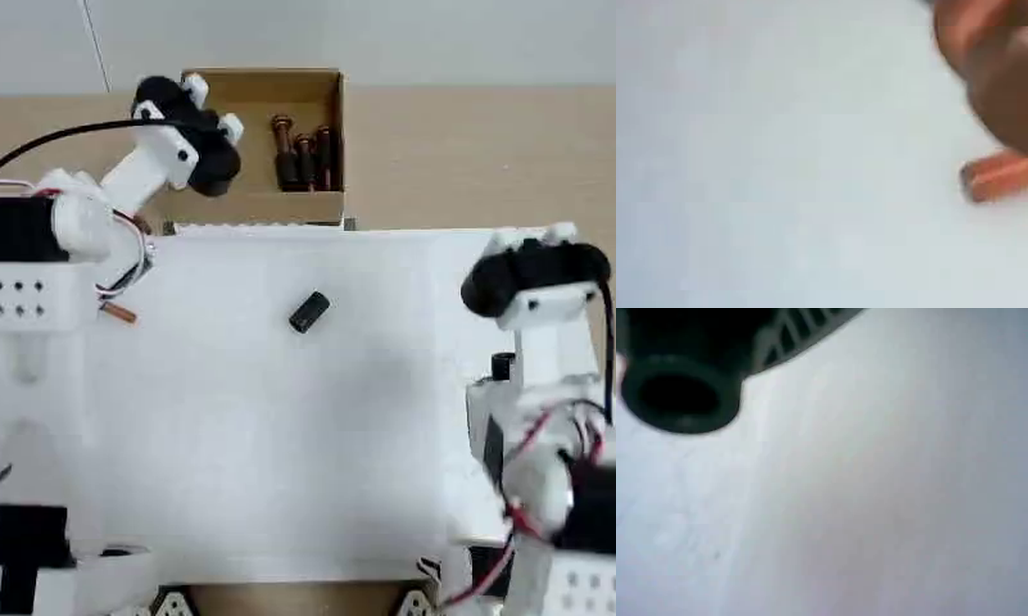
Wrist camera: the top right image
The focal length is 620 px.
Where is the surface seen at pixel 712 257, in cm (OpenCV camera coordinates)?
(-5.7, 5.5, 34.0)

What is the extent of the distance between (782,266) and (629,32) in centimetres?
14.2

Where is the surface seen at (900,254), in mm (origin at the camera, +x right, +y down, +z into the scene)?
(38, 48, 298)

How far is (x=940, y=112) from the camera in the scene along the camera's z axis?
0.280 meters

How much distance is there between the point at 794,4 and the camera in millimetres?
297

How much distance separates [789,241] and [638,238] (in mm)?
87

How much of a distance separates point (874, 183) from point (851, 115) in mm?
34

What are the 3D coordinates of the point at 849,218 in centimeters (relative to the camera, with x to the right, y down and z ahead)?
(1.3, 3.2, 30.7)

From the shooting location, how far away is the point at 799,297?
324 mm

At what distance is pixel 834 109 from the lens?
30.2 cm

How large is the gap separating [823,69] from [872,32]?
3.0 cm

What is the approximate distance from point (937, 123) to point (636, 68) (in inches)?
6.24

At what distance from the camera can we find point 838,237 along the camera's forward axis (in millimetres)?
311

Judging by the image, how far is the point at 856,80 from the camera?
0.294 meters

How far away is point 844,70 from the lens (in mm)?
296

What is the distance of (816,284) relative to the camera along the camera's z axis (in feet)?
1.046

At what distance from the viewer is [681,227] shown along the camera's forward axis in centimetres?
34.5

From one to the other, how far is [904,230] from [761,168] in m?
0.080
